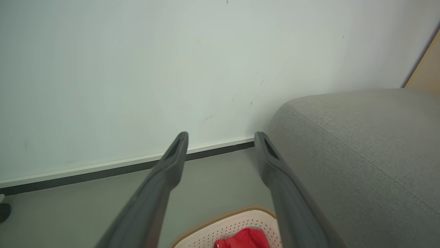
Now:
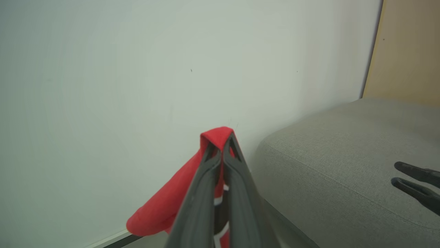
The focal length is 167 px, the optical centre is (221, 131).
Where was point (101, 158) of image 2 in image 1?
[117, 83]
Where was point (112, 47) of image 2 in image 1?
out of view
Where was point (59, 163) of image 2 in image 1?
[76, 78]
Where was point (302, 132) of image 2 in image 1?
[333, 101]
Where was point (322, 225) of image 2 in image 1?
[329, 196]
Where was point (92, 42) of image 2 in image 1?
out of view
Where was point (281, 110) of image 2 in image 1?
[314, 76]
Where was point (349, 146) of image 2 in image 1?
[383, 124]
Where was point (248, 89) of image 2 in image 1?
[284, 41]
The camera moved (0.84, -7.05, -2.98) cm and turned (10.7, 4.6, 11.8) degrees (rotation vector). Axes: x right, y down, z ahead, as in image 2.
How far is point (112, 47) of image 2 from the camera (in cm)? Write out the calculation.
In image 1: out of view, so can't triangulate
Depth by eye: about 44.7 cm
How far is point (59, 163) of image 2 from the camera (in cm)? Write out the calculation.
In image 1: (76, 78)
Lens distortion: too large to triangulate
Depth by eye: about 46.5 cm
